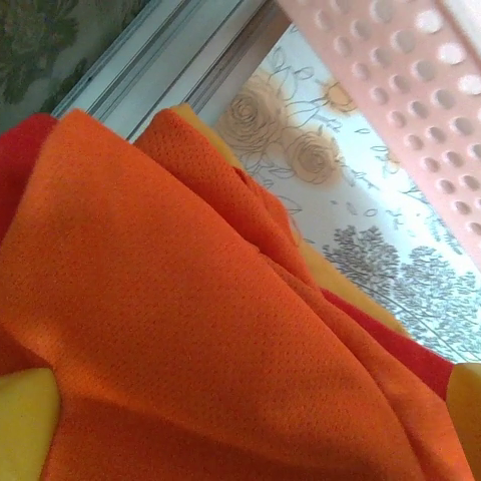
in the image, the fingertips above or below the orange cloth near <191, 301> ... below
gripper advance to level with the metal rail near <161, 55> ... 0.162 m
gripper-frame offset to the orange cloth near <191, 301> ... left: 0.014 m, up: 0.019 m and forward: 0.007 m
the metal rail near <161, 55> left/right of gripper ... left
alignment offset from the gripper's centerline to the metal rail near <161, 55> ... left: 0.047 m and up: 0.070 m
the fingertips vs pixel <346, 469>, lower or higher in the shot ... higher
